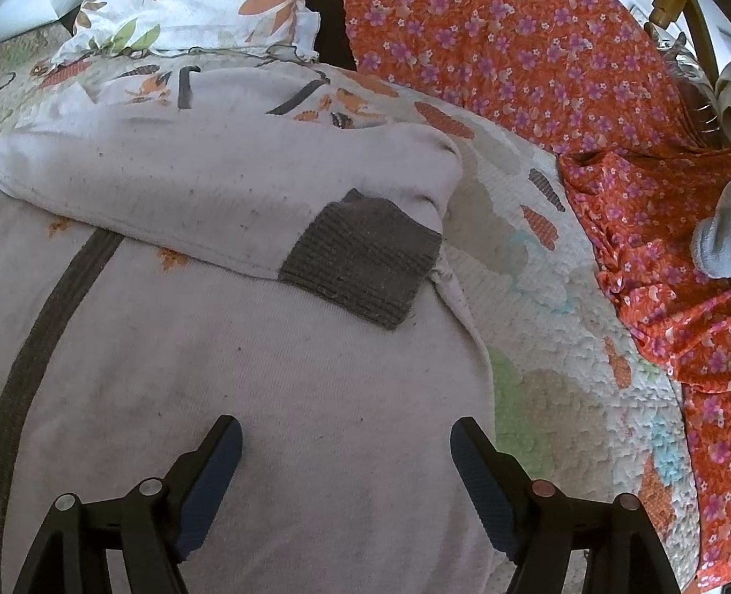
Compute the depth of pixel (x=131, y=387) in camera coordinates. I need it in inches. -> 4 inches
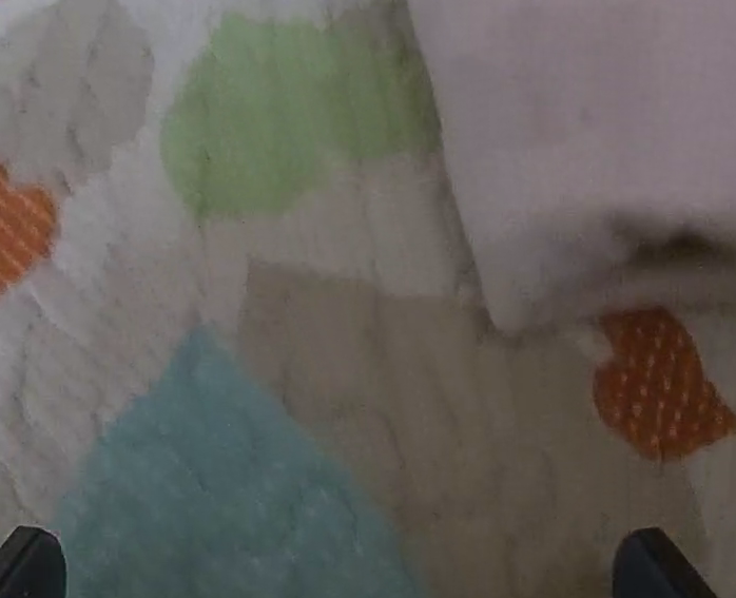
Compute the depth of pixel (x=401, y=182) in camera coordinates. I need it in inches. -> 7 inches
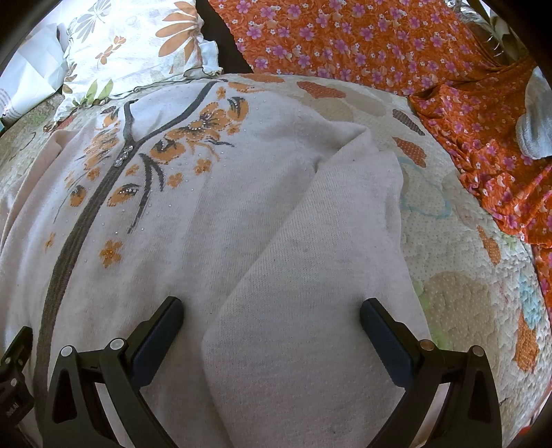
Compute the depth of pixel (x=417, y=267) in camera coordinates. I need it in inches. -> 5 inches
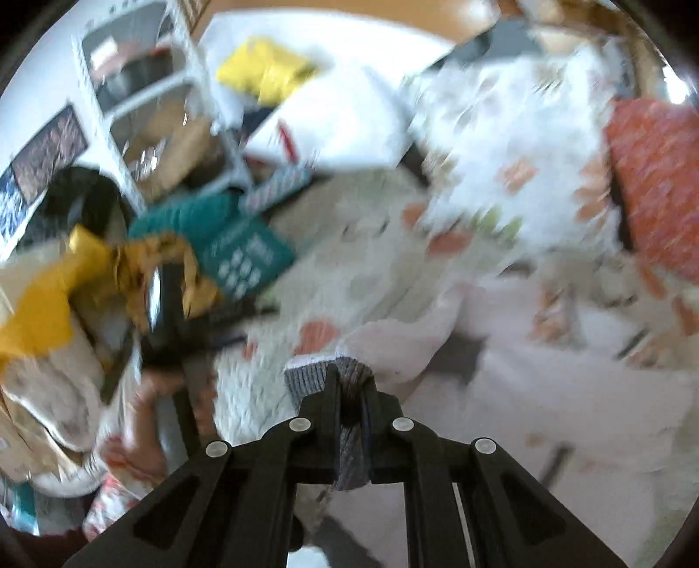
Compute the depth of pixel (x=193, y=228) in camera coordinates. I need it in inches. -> 21 inches
